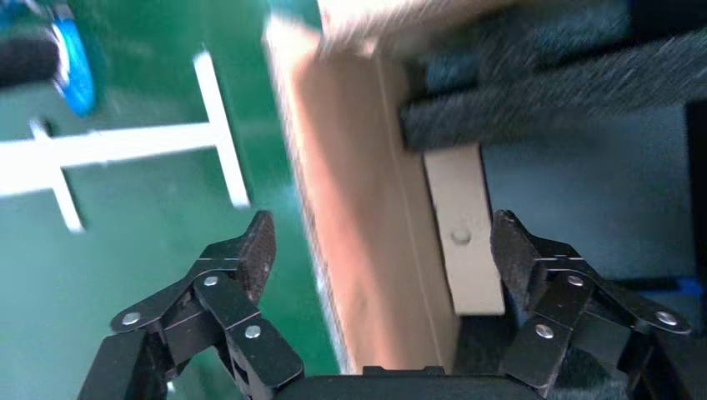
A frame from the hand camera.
Operator: Depth-wise, how much farther is the surface at (561, 196) than the surface at (661, 378)?
Robot: 28.0 centimeters
Operator: Which is nearer in depth, the surface at (646, 235) or the surface at (180, 292)?
Robot: The surface at (180, 292)
Operator: Depth to the surface at (573, 234), please.
Robot: 37.2 centimeters
